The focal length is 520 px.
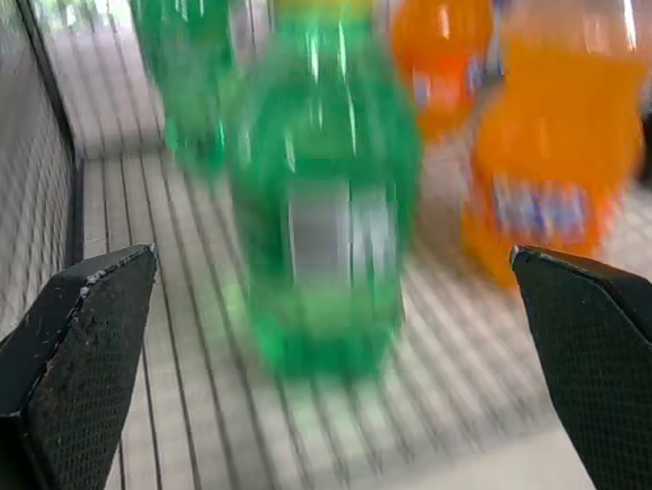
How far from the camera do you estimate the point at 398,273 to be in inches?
7.19

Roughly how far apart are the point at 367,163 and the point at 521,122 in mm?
88

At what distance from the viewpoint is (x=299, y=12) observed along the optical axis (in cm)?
12.8

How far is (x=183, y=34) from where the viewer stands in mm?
258

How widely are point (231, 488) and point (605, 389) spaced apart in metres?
0.142

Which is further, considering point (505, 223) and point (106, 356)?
point (505, 223)

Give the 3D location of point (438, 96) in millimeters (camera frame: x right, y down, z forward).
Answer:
(66, -88, 307)

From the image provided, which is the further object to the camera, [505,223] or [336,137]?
[505,223]

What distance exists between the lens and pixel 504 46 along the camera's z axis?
0.193m

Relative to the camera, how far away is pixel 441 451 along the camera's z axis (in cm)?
19.3

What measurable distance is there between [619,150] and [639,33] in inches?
1.65

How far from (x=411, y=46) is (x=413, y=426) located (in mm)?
208

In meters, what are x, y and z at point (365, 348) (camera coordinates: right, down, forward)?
(0.015, 0.039, 0.199)

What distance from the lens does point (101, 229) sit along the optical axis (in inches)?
11.26

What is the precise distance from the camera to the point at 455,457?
19.1 cm

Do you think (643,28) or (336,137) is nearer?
(336,137)

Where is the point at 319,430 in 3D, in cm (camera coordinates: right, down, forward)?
(-0.3, 7.0, 19.8)

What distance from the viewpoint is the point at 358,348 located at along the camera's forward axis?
0.650 ft

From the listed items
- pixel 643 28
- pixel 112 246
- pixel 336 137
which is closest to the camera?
pixel 336 137

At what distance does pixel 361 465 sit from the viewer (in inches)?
7.40

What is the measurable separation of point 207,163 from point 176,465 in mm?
182

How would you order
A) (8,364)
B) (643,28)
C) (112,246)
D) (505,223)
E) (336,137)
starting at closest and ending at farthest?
(8,364)
(336,137)
(643,28)
(505,223)
(112,246)

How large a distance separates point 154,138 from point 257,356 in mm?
201
